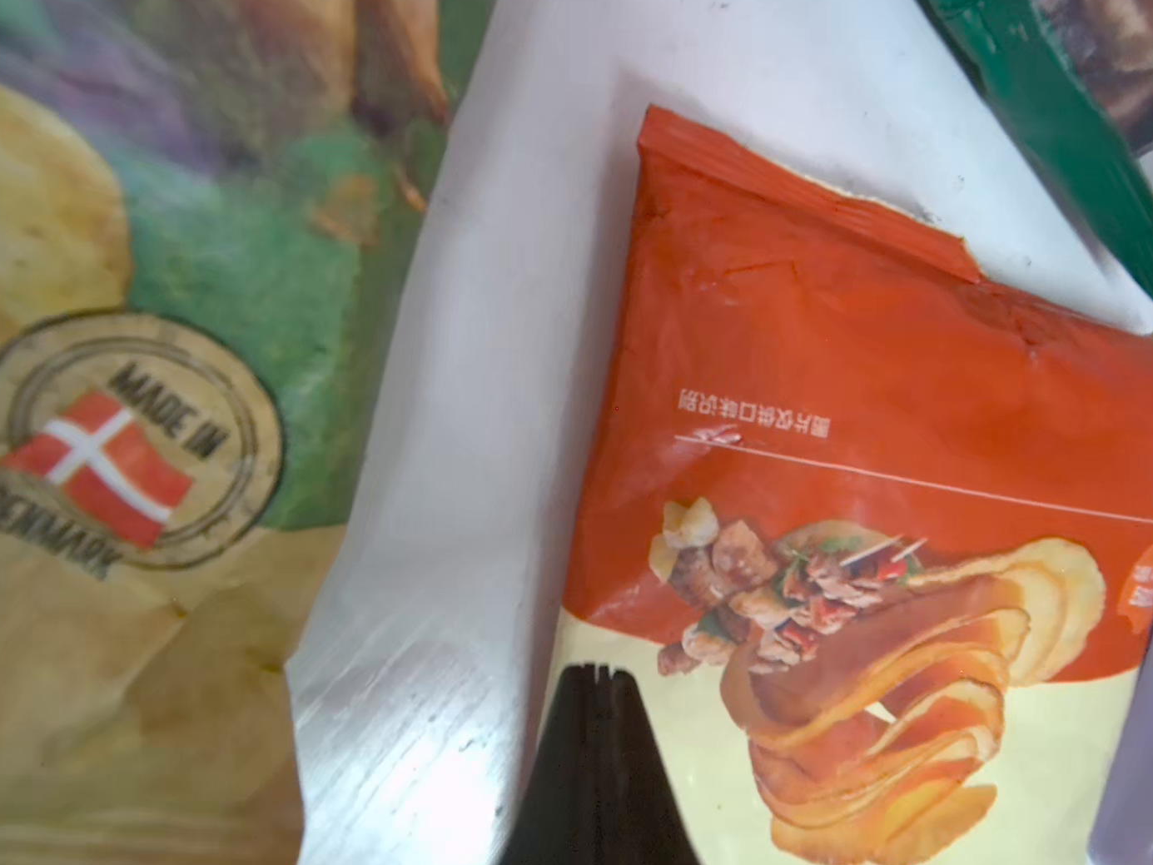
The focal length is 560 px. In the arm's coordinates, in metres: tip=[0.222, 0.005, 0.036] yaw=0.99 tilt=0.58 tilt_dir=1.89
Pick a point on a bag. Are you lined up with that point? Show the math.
Bag: pixel (888, 465)
Spot straight below the gripper: (550, 638)
Offset right in the picture ~ 0.064 m
Offset up in the picture ~ 0.034 m
Picture right, in the arm's axes = (cos(yaw), sin(yaw)) = (cos(0.99), sin(0.99)) = (0.549, 0.836)
Picture up, in the arm's axes = (-sin(yaw), cos(yaw)) = (-0.836, 0.549)
Move = offset right * picture right + offset up * picture up = 0.064 * (0.549, 0.836) + 0.034 * (-0.836, 0.549) = (0.007, 0.072) m
Goal = tip + move = (0.222, 0.005) + (0.007, 0.072) = (0.229, 0.077) m
Distance to move = sqrt(0.007**2 + 0.072**2) = 0.072 m
Lined up (within 0.02 m)? 0.072 >= 0.02, so no
